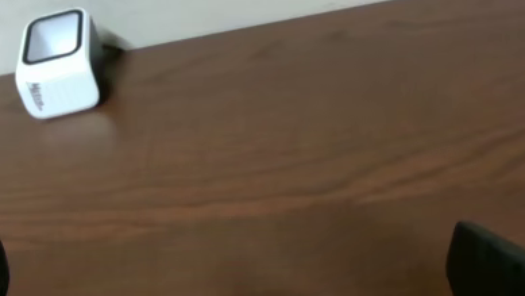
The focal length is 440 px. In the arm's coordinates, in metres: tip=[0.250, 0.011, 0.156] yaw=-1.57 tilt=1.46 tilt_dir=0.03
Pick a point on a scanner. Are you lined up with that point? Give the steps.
Scanner: at (62, 65)
Where the gripper would land if lowered vertically: below the picture
Offset right in the picture ≈ -0.199 m
Offset up in the picture ≈ 0.365 m
Picture right, in the arm's axes = (cos(yaw), sin(yaw)) = (cos(-1.57), sin(-1.57)) = (0.001, -1.000)
Picture up, in the arm's axes = (-sin(yaw), cos(yaw)) = (1.000, 0.001)
Move = offset right × picture right + offset up × picture up = -0.199 × (0.001, -1.000) + 0.365 × (1.000, 0.001) = (0.365, 0.199) m
New position = tip + move = (0.250, 0.011) + (0.365, 0.199) = (0.615, 0.210) m
Length of the move = √(0.365² + 0.199²) = 0.416 m
Lined up (within 0.02 m)? 0.416 ≥ 0.02, so no
